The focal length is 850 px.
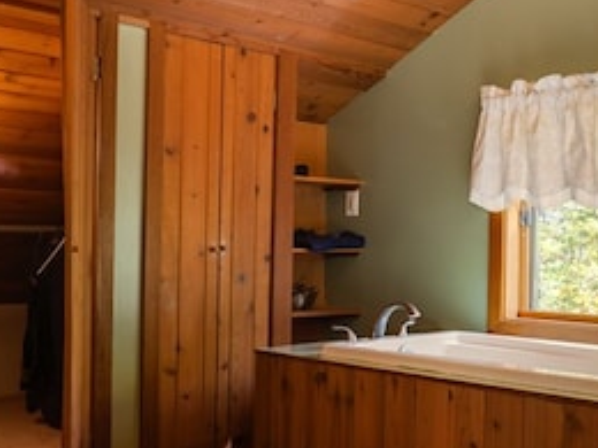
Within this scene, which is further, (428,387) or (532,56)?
(532,56)

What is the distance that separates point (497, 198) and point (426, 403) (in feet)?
5.10

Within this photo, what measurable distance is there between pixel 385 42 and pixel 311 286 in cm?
143

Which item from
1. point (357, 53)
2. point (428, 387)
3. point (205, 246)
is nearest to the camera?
point (428, 387)

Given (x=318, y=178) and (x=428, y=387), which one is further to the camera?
(x=318, y=178)

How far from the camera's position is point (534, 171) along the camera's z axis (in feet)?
12.7

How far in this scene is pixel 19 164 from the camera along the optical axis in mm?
4523

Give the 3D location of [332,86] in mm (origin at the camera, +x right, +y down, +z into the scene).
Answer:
(180, -742, 4618)

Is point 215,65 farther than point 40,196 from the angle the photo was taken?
No

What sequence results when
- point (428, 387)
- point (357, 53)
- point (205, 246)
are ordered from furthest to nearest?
1. point (357, 53)
2. point (205, 246)
3. point (428, 387)

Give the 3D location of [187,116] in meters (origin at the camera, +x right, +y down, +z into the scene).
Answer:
(-0.48, -0.46, 3.64)

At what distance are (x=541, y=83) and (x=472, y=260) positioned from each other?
2.98ft

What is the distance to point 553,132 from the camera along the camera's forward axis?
12.5ft

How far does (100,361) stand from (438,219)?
6.18ft

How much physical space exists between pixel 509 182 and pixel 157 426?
1.94 metres

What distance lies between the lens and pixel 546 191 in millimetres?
3854

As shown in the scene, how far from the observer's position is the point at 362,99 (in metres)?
4.74

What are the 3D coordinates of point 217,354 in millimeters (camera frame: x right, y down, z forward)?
(-364, 588, 3765)

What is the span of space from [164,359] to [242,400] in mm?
485

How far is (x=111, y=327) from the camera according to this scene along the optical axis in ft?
11.2

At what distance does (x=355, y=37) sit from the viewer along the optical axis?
167 inches

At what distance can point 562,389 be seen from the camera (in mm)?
2450

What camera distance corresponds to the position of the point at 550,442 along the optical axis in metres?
2.42
